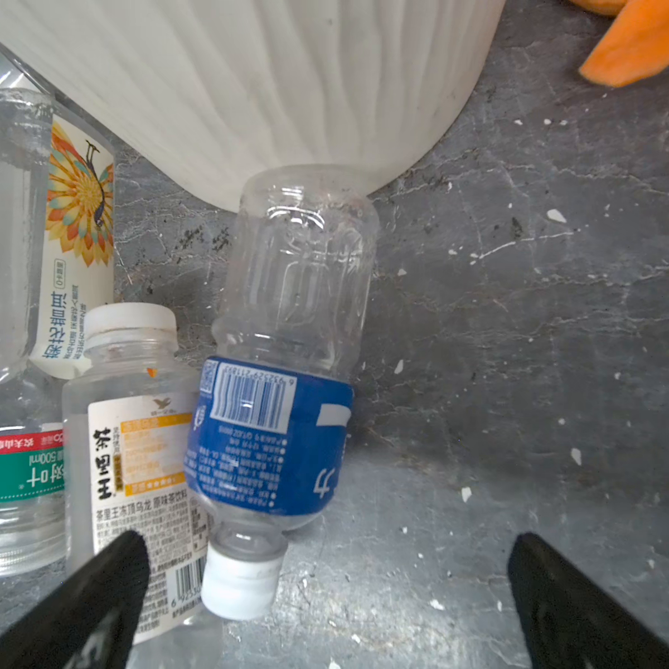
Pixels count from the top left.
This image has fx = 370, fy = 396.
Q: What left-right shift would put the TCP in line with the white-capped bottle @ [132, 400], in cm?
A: 7.8 left
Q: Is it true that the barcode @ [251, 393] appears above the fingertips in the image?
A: Yes.
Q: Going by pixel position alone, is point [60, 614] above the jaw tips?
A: No.
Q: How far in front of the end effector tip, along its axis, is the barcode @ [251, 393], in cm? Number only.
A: 4.7
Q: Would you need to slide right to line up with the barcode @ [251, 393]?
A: No.
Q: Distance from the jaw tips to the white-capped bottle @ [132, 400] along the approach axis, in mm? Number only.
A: 64
